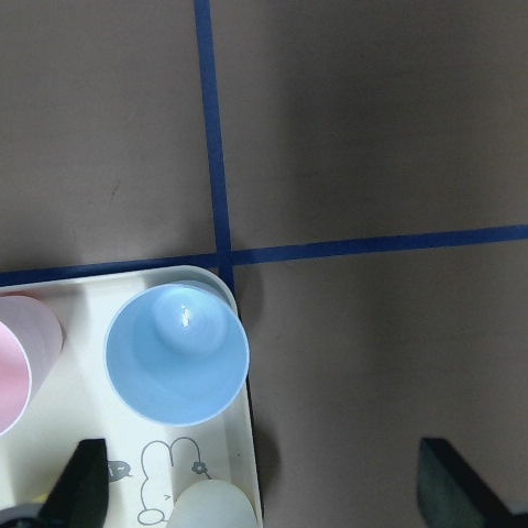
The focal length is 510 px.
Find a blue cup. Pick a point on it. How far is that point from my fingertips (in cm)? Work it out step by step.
Where the fingertips would meet: pixel (267, 448), depth ≈ 16.0 cm
Blue cup: pixel (177, 351), depth ≈ 32.9 cm
Ahead = object depth - fingertip depth = 32.9 - 16.0 = 16.9 cm
Right of the fingertips ≈ -4.6 cm
Down from the fingertips ≈ -0.1 cm
Total distance = sqrt(ahead^2 + right^2 + down^2) = sqrt(16.9^2 + (-4.6)^2 + (-0.1)^2) = 17.5 cm
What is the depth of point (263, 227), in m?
0.329
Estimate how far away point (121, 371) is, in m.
0.282
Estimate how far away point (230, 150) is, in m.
0.323
